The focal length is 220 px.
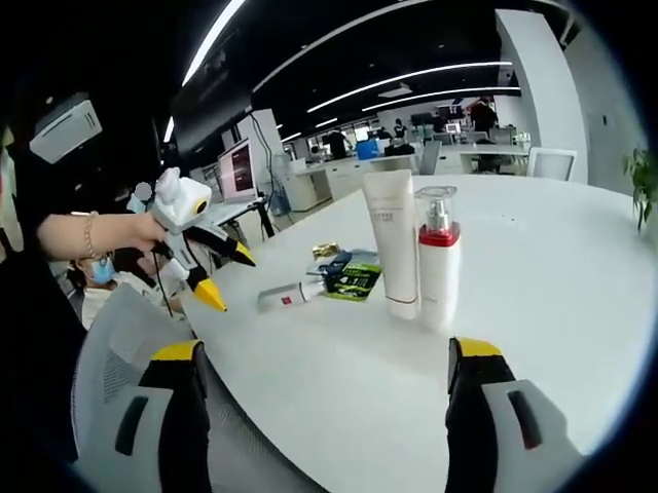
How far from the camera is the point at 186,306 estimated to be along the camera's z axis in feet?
1.489

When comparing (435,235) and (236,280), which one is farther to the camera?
(236,280)

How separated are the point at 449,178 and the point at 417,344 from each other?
3.045 feet

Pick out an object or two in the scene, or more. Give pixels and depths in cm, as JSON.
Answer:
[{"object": "monitor", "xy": [234, 169], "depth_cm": 81.9}, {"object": "tall tube", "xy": [392, 257], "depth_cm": 23.4}]

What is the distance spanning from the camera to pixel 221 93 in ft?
1.819

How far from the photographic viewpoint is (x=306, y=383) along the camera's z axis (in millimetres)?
216

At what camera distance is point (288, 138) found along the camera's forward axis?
505.1 centimetres

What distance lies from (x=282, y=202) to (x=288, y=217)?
1.376ft

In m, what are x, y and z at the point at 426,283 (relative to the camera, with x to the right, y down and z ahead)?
(0.105, 0.039, 0.210)

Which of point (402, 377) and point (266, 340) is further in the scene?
point (266, 340)

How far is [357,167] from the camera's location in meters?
2.754

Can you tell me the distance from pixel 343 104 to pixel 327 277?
18.948 feet

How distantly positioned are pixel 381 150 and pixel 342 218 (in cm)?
253.2

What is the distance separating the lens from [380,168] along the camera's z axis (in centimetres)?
274.9

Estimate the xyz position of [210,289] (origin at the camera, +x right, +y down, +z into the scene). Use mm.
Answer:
(-150, 54, 250)

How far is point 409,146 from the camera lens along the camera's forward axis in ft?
7.588

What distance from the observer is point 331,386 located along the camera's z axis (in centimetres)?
20.5

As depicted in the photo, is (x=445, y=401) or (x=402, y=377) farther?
(x=402, y=377)
